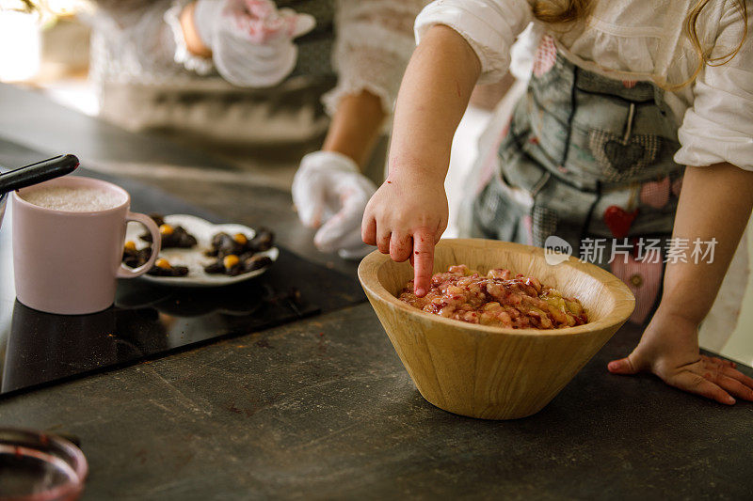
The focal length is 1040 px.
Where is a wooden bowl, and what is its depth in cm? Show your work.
Pixel: (490, 350)
Edge pixels: (385, 329), (615, 331)
Span in the image = sqrt((615 - 385)^2 + (331 - 329)^2) = 230 px
Real span ≈ 15.9 cm
Depth = focal length * real span / span in the image = 1040 * 15.9 / 230 = 71.9 cm
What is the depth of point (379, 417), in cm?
73.6
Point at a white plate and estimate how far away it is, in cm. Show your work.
Pixel: (197, 252)
Edge pixels: (125, 239), (274, 261)
Span in the image = sqrt((274 - 125)^2 + (261 - 239)^2) = 151 px
Real span ≈ 13.5 cm
Depth = focal length * real span / span in the image = 1040 * 13.5 / 151 = 93.0 cm
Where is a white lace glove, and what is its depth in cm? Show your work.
Pixel: (333, 201)
Edge pixels: (318, 151), (349, 258)
Span in the image = sqrt((349 - 318)^2 + (258 - 151)^2) = 111 px
Real span ≈ 12.1 cm
Depth = focal length * real span / span in the image = 1040 * 12.1 / 111 = 113.4 cm
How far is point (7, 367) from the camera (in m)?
0.73
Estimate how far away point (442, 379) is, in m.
0.73
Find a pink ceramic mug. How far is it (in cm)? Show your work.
Pixel: (72, 250)
Edge pixels: (16, 295), (129, 205)
Span in the image = sqrt((129 - 16)^2 + (295 - 205)^2) = 144 px
Real span ≈ 11.0 cm
Depth = focal length * real span / span in the image = 1040 * 11.0 / 144 = 79.4 cm
